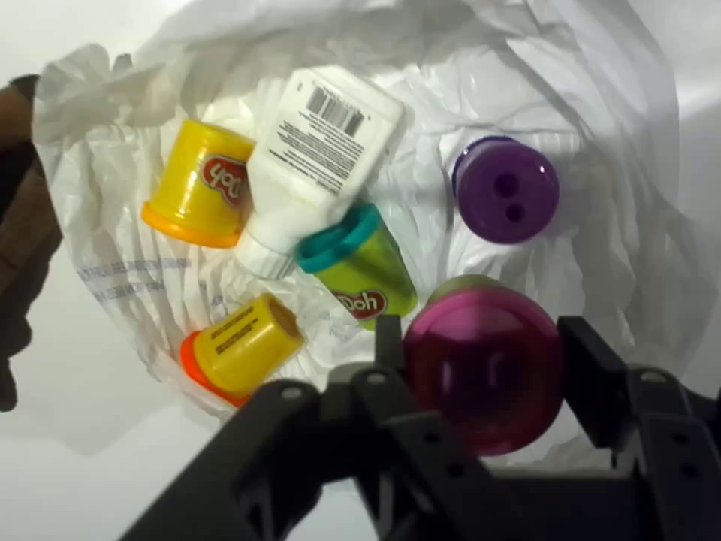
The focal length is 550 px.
Q: How wide does the yellow tub located at x=197, y=183 measure?
A: 4.3 centimeters.
Q: how far is it the white labelled bottle located at x=318, y=142 to the pink-lidded tub located at x=479, y=368
A: 15.0 centimeters.
Q: Give me the direct distance from the purple-lidded tub located at x=508, y=194 to the yellow tub located at x=197, y=183.
A: 15.1 centimeters.
